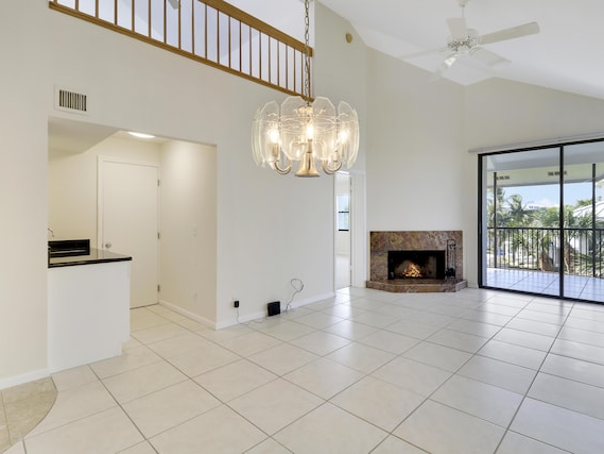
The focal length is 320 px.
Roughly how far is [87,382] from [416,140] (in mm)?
5824

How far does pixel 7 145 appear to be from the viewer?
8.72ft

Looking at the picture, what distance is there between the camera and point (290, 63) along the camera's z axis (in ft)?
16.4

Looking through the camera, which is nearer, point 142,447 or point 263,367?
point 142,447

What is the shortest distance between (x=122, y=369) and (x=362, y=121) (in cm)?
518

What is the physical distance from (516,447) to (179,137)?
3.85 m

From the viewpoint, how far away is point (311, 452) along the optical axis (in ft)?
6.12

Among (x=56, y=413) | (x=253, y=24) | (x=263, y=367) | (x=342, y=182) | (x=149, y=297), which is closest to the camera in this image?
(x=56, y=413)

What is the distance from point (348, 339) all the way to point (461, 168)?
4166mm

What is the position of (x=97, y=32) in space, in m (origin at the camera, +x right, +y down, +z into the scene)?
(-1.87, -1.78, 3.04)

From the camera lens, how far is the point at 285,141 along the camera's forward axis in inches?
118

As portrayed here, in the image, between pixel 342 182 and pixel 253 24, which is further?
pixel 342 182

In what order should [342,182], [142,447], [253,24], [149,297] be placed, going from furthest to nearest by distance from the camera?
[342,182] > [149,297] > [253,24] > [142,447]

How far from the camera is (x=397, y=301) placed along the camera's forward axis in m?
5.11

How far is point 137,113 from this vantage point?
3.25m

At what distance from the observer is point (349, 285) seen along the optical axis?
20.4 ft

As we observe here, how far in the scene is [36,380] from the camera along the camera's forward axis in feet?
9.18

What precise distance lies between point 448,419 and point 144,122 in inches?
144

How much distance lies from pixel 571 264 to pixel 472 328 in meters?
2.98

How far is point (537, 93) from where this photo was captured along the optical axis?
5.03 meters

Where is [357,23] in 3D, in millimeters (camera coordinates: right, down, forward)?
(950, -3449, 5441)

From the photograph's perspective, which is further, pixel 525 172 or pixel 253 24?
pixel 525 172

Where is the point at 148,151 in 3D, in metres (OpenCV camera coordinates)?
(-2.32, -1.14, 5.00)
